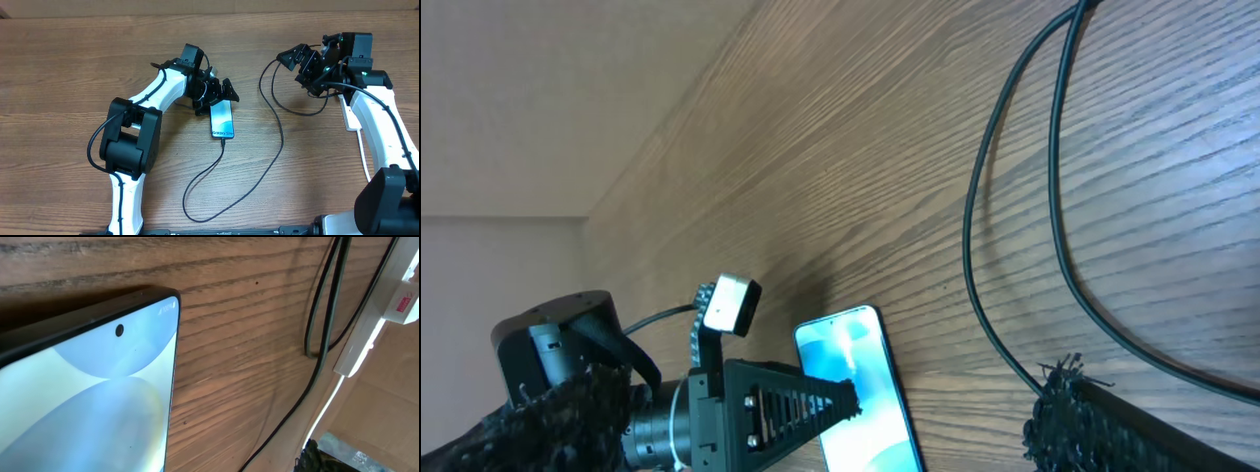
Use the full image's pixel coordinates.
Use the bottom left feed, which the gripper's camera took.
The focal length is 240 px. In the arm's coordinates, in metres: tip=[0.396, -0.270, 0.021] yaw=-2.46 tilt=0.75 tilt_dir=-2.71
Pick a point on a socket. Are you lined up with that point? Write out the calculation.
Socket: at (385, 305)
Spot straight below the gripper: (155, 428)
Gap right in the picture ≈ 0.364 m
Gap up in the picture ≈ -0.030 m, ignoring height (the point only appears above the landing spot because of the viewpoint)
Picture right, in the arm's axes = (cos(yaw), sin(yaw)) = (cos(-2.46), sin(-2.46)) = (-0.777, -0.630)
Picture up, in the arm's axes = (-sin(yaw), cos(yaw)) = (0.630, -0.777)
Move = gap right * picture right + gap up * picture up = 0.364 * (-0.777, -0.630) + (-0.030) * (0.630, -0.777) = (-0.302, -0.206) m
New position = tip + move = (0.396, -0.270) + (-0.302, -0.206) = (0.094, -0.476) m
Length of the move = sqrt((-0.302)^2 + (-0.206)^2) = 0.366 m
Lined up (within 0.02 m)? 0.366 >= 0.02, so no
